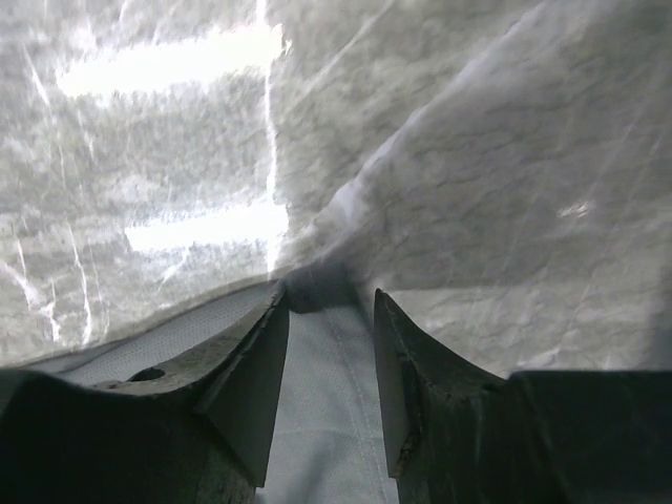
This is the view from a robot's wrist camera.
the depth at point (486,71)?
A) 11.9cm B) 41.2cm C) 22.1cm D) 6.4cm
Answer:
A
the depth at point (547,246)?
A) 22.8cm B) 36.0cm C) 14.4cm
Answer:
C
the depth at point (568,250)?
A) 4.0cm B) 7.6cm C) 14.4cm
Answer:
C
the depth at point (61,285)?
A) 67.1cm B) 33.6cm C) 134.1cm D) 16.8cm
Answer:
D
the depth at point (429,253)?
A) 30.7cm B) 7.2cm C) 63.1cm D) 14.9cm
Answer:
D
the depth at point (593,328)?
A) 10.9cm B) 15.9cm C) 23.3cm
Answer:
B
